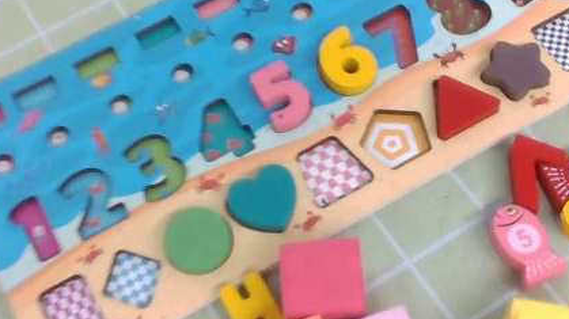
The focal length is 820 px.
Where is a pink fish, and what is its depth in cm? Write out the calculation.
Pixel: (519, 236)
Endpoints: (500, 210), (548, 280)
Apparent size = √((548 − 500)² + (280 − 210)²) = 85 px
True size ≈ 3.9 cm
Depth = focal length × true size / apparent size = 820 × 3.9 / 85 = 37.6 cm
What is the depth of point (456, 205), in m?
0.416
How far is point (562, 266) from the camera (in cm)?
38.3
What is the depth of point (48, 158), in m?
0.473
